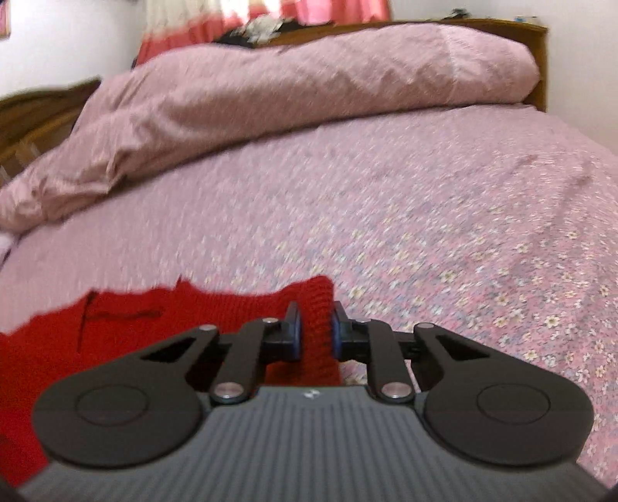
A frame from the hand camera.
In the comparison between point x=264, y=50 and the flowered sheet @ x=463, y=251, the closer to the camera is the flowered sheet @ x=463, y=251.
The straight-line distance between the sweater @ x=154, y=320 and the flowered sheet @ x=463, y=251 is 0.275 meters.
Between the sweater @ x=154, y=320 and point x=477, y=156, the one that comes first in depth is the sweater @ x=154, y=320.
